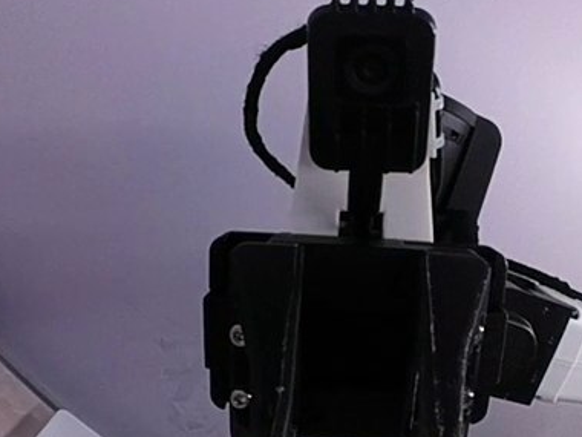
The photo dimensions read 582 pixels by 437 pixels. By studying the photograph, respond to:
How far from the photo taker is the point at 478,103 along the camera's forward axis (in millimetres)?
514

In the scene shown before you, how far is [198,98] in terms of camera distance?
532 mm

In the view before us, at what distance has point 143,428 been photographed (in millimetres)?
565

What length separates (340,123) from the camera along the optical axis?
0.149m

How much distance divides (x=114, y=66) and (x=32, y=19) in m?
0.124

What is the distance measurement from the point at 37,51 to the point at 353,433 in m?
0.545

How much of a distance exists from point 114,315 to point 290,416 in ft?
1.590

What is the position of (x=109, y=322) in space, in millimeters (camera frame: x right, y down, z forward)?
(-197, 110, 557)

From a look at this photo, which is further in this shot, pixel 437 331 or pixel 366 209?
pixel 366 209

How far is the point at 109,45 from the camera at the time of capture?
53.3 cm

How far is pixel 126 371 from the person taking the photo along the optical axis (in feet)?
1.840

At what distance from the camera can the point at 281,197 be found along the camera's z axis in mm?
534

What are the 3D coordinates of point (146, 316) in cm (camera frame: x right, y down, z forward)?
(-15.4, 10.2, 55.4)

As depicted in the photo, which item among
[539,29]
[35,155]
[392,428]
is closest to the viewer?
[392,428]

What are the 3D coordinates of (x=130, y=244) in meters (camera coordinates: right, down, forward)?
(-0.167, 0.026, 0.549)

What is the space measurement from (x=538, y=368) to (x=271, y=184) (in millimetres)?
337

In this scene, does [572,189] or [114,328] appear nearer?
[572,189]

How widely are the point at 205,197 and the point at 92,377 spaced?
0.243 meters

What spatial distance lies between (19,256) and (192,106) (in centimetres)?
25.8

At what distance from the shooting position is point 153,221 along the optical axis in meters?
0.545

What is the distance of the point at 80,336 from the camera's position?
560 mm

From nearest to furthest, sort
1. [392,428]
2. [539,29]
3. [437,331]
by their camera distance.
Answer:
[437,331], [392,428], [539,29]
